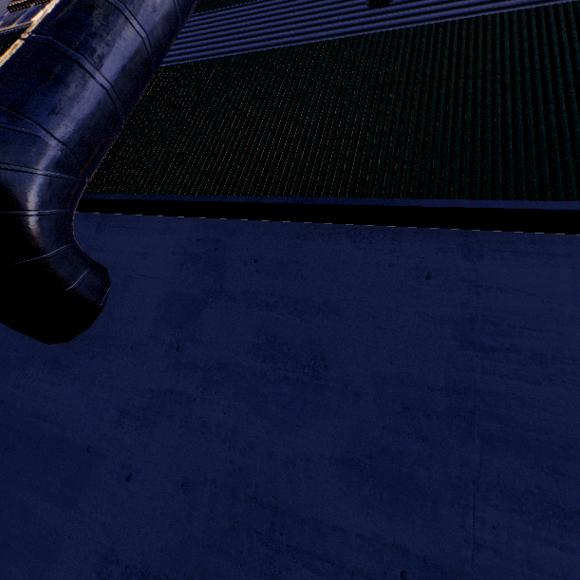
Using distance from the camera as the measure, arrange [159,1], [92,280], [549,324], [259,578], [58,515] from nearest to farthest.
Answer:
[259,578], [549,324], [58,515], [92,280], [159,1]

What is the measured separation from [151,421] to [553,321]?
309 cm

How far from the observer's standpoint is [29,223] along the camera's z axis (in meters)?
2.45

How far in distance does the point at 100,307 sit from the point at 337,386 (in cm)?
252

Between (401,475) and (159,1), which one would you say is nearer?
(401,475)

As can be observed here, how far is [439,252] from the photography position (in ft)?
8.15

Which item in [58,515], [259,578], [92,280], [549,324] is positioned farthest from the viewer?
[92,280]

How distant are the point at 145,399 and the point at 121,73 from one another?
10.4 ft

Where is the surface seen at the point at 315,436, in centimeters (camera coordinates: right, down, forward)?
(18, 103, 214)

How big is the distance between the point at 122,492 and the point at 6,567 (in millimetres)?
1054

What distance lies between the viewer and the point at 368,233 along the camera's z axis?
2725 millimetres

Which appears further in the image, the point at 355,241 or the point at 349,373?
the point at 355,241

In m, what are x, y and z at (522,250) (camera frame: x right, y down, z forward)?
(1.77, -0.30, 2.33)

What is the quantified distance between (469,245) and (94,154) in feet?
11.5

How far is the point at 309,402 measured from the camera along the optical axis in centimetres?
225

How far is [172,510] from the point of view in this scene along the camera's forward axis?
2.17 m

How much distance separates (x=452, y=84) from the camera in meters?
3.24

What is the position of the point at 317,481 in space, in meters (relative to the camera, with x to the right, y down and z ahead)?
(0.18, 1.28, 2.02)

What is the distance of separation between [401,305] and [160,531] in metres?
2.40

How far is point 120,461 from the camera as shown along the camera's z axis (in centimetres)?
242

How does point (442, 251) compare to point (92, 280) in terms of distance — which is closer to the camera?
point (442, 251)

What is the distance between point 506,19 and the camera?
136 inches

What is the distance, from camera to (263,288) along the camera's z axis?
2764 millimetres
